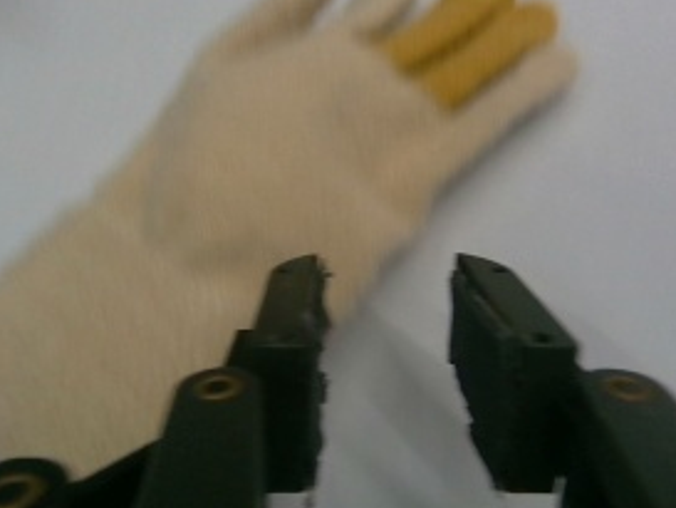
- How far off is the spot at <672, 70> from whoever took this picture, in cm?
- 17.6 cm.
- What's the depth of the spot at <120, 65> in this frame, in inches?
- 7.5 in.
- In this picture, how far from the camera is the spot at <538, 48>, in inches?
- 6.5 in.
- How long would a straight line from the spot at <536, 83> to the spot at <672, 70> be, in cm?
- 5.3 cm.
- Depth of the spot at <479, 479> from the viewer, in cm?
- 11.6 cm.
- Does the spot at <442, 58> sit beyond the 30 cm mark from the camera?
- Nope.
